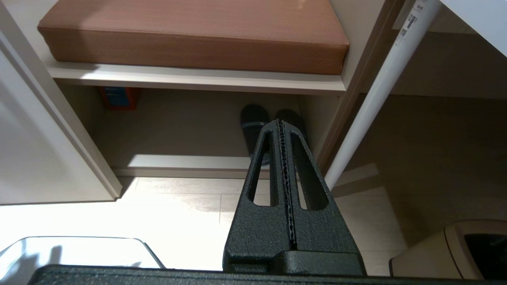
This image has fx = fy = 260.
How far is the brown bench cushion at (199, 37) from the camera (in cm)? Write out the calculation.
Actual size ~ 66.1 cm
Edge pixels: (43, 37), (345, 37)
Size in the image = 345 - 43 = 302 px
Distance = focal length * actual size / size in the image = 260 * 66.1 / 302 = 56.9 cm
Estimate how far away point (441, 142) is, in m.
1.07
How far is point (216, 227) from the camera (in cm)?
78.7
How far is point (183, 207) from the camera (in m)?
0.82
